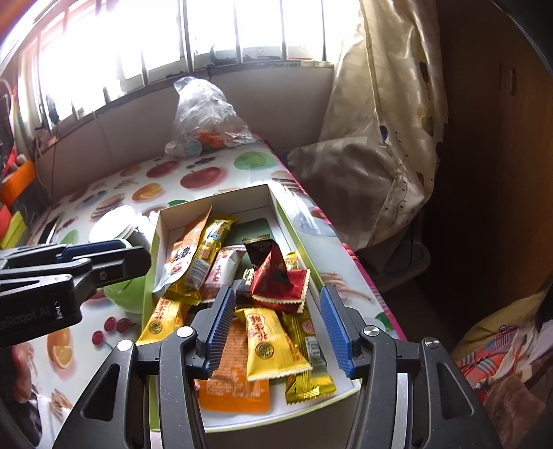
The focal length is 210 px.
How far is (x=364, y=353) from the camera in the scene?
0.219 ft

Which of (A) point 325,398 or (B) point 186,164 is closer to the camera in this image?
(A) point 325,398

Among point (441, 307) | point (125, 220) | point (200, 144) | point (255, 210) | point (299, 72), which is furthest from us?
point (441, 307)

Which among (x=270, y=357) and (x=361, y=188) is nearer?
(x=270, y=357)

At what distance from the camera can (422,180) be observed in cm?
43.1

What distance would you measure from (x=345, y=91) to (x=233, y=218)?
0.552m

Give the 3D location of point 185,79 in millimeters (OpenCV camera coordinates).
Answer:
(-209, -362, 363)

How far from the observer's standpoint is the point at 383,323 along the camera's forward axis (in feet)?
0.519

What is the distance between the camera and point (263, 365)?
112 millimetres

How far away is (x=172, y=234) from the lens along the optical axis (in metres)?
0.257

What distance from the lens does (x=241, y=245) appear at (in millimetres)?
231

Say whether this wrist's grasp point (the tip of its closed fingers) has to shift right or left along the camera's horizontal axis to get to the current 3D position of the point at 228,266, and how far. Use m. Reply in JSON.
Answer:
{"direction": "left", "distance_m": 0.045}

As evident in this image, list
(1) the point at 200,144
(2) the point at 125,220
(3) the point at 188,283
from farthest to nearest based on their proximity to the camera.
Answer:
(1) the point at 200,144 → (2) the point at 125,220 → (3) the point at 188,283

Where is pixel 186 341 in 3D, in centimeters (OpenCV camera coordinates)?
(-3.4, 4.0, 6.9)

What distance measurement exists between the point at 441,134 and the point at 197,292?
0.606 m

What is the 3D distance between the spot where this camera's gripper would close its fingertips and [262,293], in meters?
0.022

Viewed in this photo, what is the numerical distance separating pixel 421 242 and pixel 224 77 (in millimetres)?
769

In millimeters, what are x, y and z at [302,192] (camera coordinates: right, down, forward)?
(41, -64, 316)

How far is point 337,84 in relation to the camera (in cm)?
50.8

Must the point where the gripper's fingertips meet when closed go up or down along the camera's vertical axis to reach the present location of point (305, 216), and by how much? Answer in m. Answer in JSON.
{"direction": "up", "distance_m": 0.061}

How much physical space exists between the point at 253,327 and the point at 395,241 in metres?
0.544

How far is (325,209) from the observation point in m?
0.584

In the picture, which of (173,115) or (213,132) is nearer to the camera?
(213,132)

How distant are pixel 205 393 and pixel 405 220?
0.532 metres

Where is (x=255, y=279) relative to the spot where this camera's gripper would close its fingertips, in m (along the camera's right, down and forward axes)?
(-0.015, -0.005, 0.017)

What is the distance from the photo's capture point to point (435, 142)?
1.267 ft

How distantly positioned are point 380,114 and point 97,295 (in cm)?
64.1
